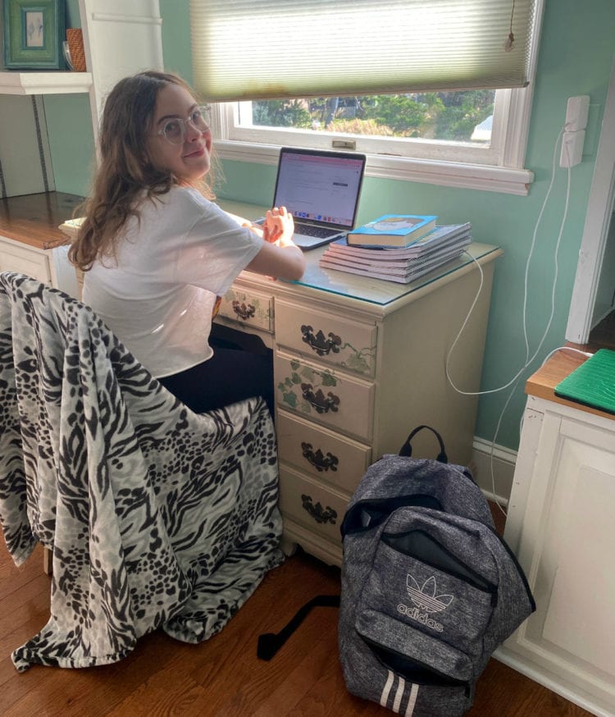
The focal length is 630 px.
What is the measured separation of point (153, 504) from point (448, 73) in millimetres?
1297

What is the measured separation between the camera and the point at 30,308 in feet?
4.09

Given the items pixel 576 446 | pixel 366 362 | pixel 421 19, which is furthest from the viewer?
pixel 421 19

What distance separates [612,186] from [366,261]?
0.53 metres

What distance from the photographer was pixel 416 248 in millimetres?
1432

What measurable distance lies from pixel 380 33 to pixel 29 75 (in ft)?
3.84

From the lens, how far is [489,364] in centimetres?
188

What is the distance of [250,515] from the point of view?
5.70 feet

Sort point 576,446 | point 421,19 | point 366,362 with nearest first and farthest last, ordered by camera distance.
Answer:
1. point 576,446
2. point 366,362
3. point 421,19

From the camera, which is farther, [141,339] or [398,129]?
[398,129]

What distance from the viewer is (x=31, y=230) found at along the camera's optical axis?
224 centimetres

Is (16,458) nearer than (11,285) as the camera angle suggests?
No

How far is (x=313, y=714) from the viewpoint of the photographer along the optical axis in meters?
1.35

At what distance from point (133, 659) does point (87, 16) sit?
194 cm

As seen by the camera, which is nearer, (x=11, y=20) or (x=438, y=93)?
(x=438, y=93)

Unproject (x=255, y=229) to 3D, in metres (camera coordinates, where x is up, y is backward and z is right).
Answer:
(0.34, -1.65, -0.14)

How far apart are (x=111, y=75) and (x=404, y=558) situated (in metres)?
1.91

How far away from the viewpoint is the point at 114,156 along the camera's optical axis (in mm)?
1399

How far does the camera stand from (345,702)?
1370 millimetres

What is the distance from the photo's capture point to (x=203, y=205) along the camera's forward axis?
1.35 metres

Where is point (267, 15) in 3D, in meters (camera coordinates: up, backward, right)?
(1.06, -1.96, -0.12)

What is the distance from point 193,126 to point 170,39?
1.04 metres

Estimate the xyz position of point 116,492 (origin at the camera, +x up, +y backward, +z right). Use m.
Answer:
(-0.28, -1.31, -0.39)
